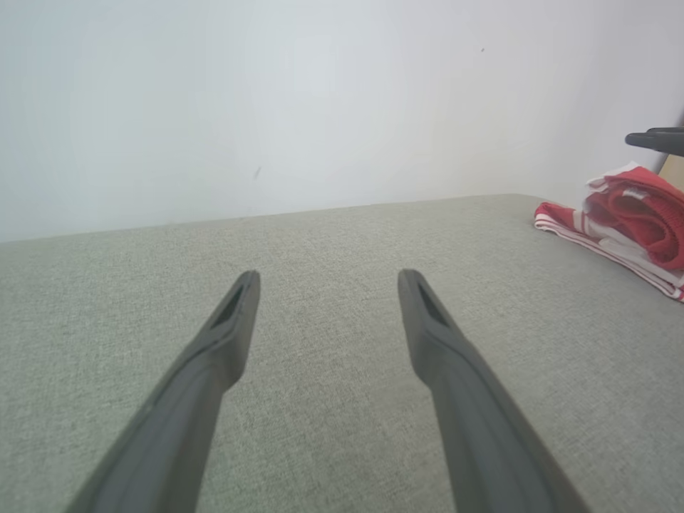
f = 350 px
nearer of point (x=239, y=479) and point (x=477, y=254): Point (x=239, y=479).
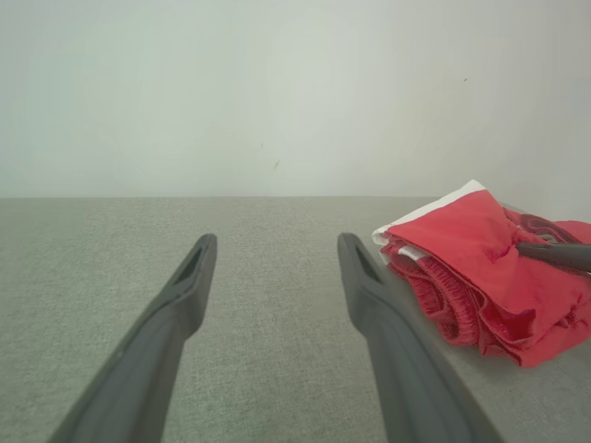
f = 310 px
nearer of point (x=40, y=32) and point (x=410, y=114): Point (x=40, y=32).
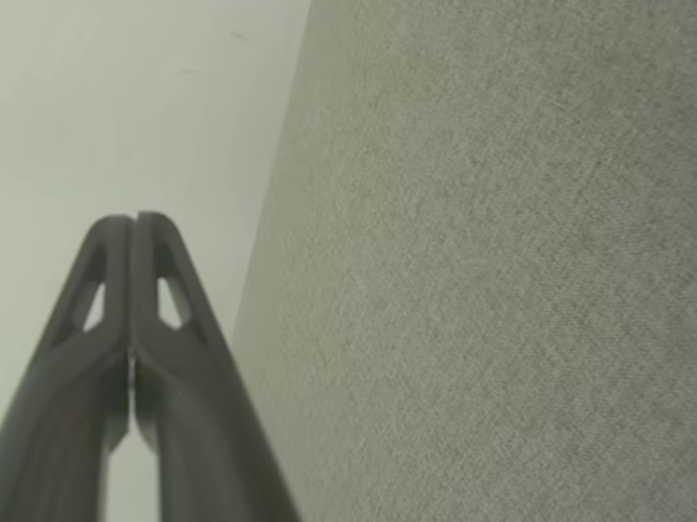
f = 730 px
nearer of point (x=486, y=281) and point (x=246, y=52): Point (x=486, y=281).
